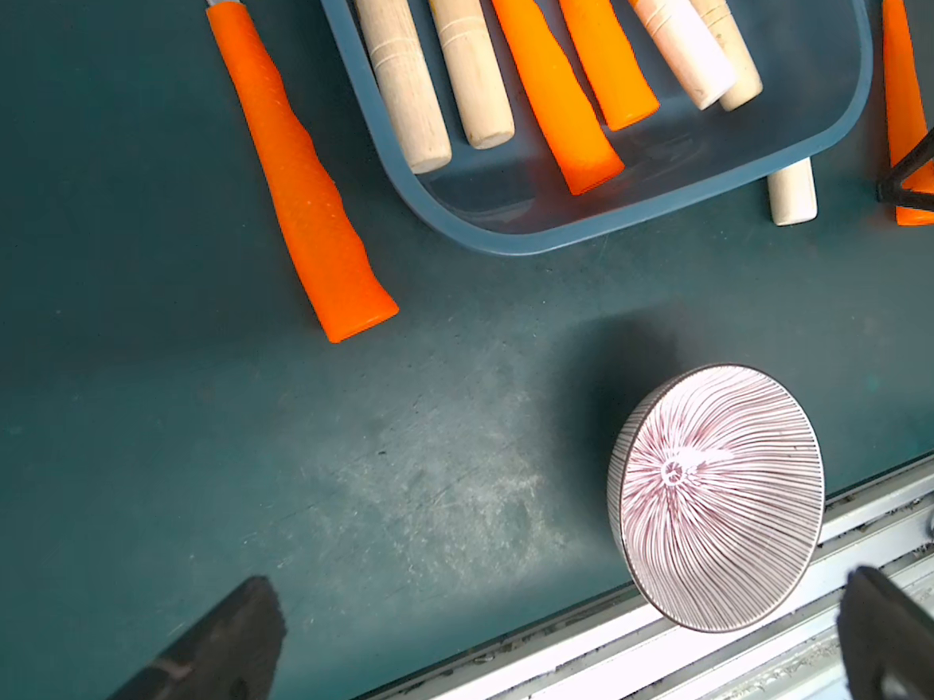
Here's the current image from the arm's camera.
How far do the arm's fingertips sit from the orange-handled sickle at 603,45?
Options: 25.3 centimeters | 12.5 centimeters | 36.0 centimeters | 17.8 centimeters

25.3 centimeters

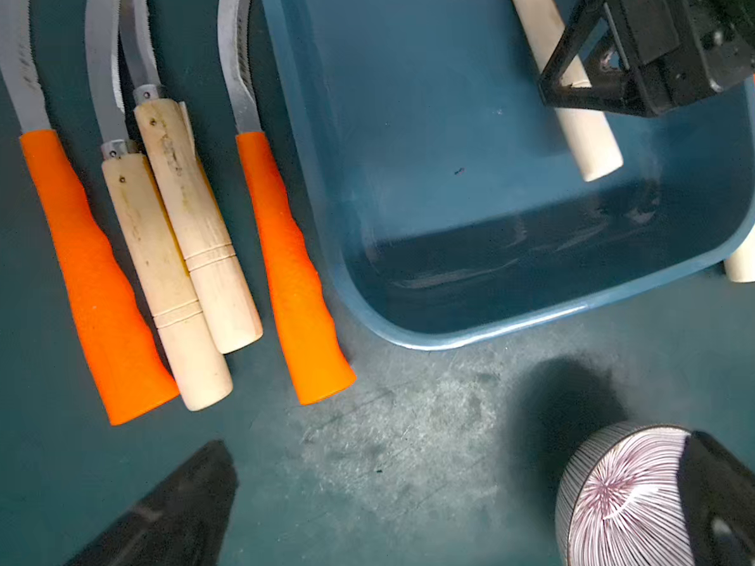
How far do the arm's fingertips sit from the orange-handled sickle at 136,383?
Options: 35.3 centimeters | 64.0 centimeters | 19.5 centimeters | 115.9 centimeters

19.5 centimeters

